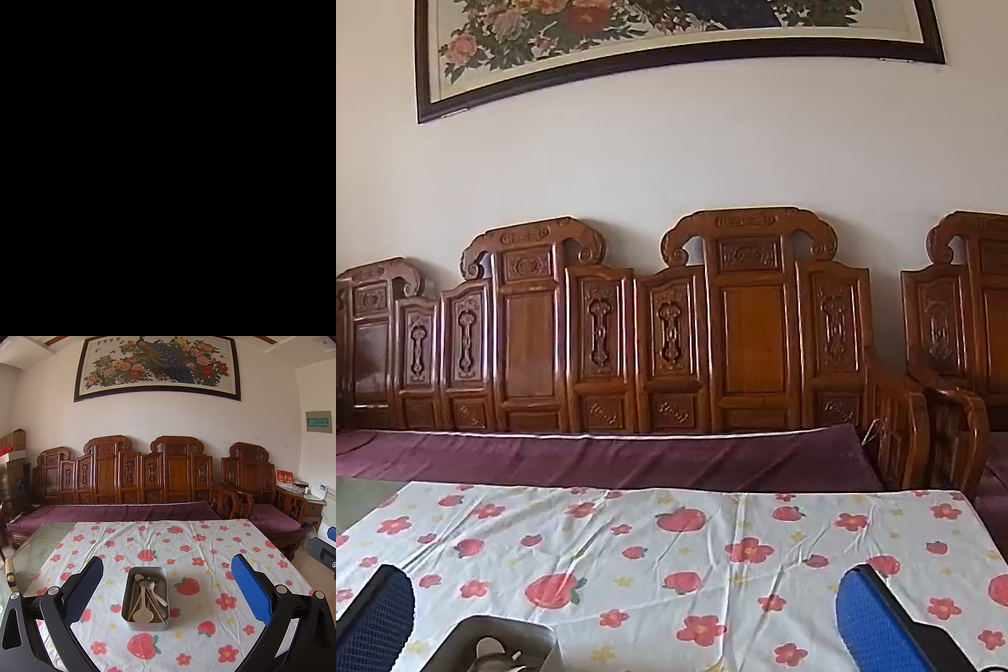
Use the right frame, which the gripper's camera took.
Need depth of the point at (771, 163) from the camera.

around 152.2 centimeters

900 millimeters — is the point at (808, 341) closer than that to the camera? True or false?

false

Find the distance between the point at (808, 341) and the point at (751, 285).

around 23.2 centimeters

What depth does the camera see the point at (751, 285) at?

around 152.1 centimeters

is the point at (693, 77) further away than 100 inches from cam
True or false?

false

